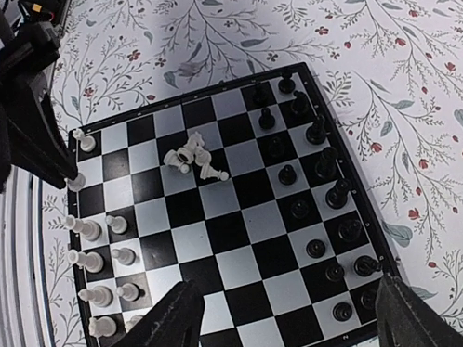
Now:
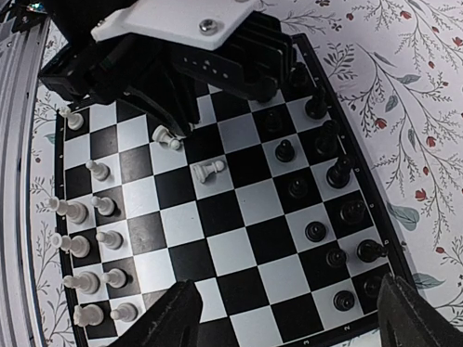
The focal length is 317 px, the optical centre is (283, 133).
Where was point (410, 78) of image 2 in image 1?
[404, 103]
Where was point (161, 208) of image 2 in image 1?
[172, 227]
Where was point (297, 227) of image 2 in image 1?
[299, 245]
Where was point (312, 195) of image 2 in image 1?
[313, 215]
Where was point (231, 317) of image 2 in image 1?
[238, 328]
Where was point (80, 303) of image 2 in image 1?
[94, 316]
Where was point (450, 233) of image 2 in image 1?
[441, 249]
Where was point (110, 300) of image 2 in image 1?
[123, 312]
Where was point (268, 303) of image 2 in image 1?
[272, 315]
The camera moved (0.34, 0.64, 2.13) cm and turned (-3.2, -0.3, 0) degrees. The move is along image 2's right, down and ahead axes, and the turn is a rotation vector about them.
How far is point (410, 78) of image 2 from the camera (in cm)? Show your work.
In image 1: (404, 103)
Lens distortion: too large to triangulate
Depth by eye ≈ 31.4 cm
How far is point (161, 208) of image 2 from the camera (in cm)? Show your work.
In image 1: (172, 227)
Lens distortion: too large to triangulate
Depth by eye ≈ 23.9 cm
